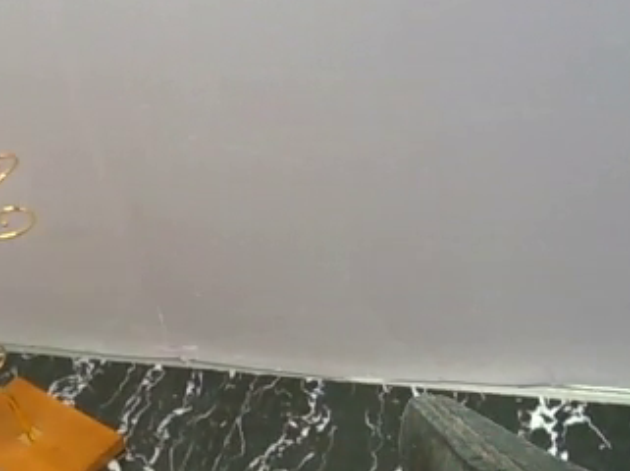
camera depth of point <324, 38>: 29.3 in
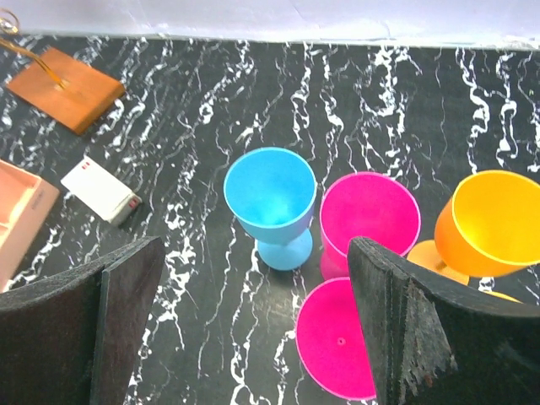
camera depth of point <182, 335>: 16.3 in
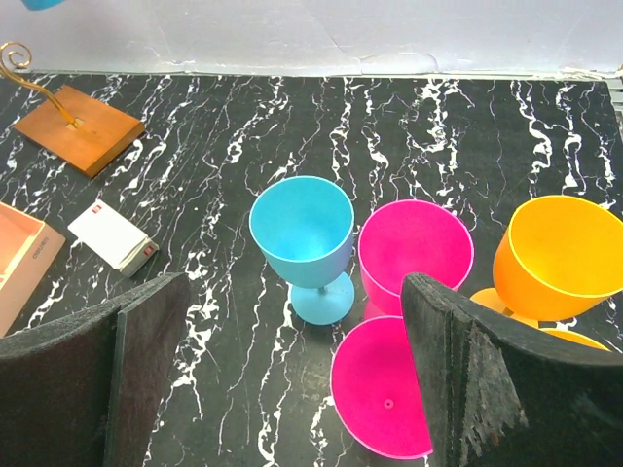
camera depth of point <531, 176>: 19.3 in
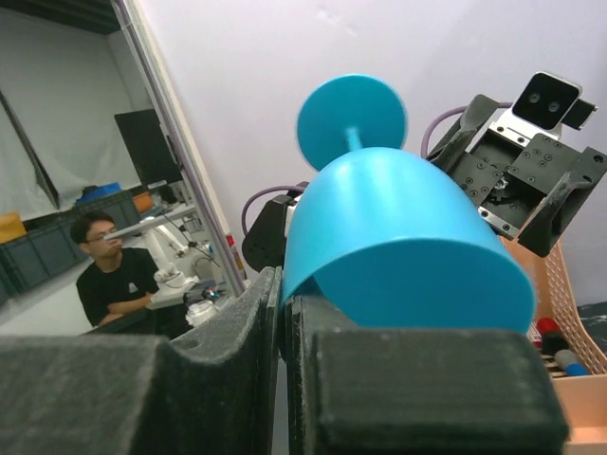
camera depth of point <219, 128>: 33.7 in
